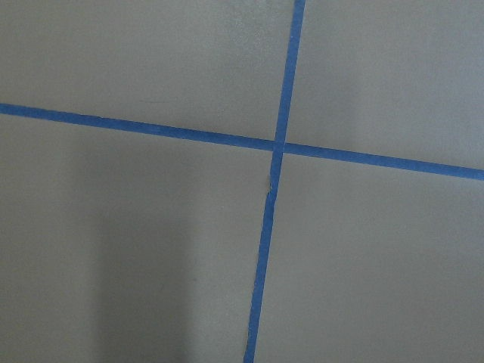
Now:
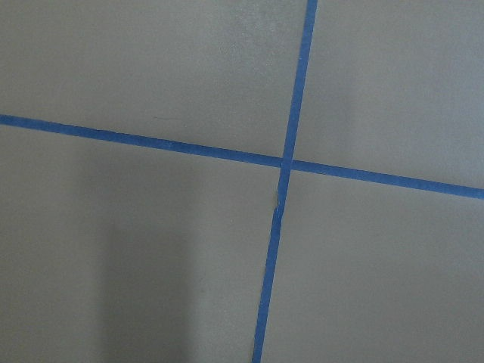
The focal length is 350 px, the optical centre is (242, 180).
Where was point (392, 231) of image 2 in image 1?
[389, 214]
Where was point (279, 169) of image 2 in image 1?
[271, 152]
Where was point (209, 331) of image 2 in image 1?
[201, 320]
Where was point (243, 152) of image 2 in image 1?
[233, 135]
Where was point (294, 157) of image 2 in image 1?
[286, 140]
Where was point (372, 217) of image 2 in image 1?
[368, 200]
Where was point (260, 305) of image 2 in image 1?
[254, 293]
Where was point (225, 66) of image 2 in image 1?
[213, 46]
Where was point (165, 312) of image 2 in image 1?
[156, 301]
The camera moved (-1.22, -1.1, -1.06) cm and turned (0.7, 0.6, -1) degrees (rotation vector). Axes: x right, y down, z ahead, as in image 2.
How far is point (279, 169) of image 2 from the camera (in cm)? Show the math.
Match in image 1: (271, 152)
Lens distortion: small
With the camera's turn undone = (271, 152) rotated by (-0.7, -0.6, 1) degrees = (268, 157)
Shift in y = 157 − 169 = -12 px
Pixels from centre = 157 − 180 = -23 px
Depth = (focal length × move down − pixels from centre × move ahead) ÷ shift = (350 × (-1.1) − (-23) × (-1.06)) ÷ (-12) = (-385 − 24.38) ÷ (-12) = -409.38 ÷ (-12) = 34.1 cm
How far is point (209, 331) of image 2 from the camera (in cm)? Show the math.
Match in image 1: (201, 320)
Lens distortion: small
With the camera's turn undone = (201, 320) rotated by (-0.7, -0.6, 1) degrees = (195, 324)
Shift in x = 195 − 209 = -14 px
Pixels from centre = 195 − 242 = -47 px
Depth = (focal length × move right − pixels from centre × move ahead) ÷ shift = (350 × (-1.22) − (-47) × (-1.06)) ÷ (-14) = (-427 − 49.82) ÷ (-14) = -476.82 ÷ (-14) = 34.1 cm
